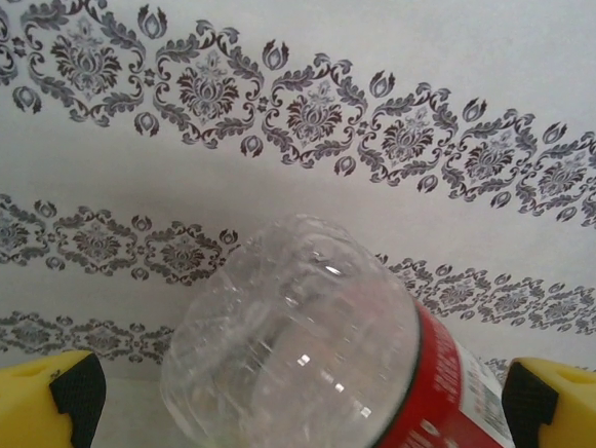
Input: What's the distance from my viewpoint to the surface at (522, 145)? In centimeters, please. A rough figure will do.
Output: ~25 cm.
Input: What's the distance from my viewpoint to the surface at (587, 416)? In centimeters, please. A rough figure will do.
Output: ~7 cm.
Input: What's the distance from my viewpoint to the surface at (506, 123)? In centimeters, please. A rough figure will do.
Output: ~24 cm.
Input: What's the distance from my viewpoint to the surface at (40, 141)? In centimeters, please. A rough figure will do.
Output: ~23 cm.
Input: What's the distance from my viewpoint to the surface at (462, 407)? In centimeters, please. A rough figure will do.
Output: ~9 cm.
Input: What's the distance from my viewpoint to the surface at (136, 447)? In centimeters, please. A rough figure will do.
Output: ~39 cm.
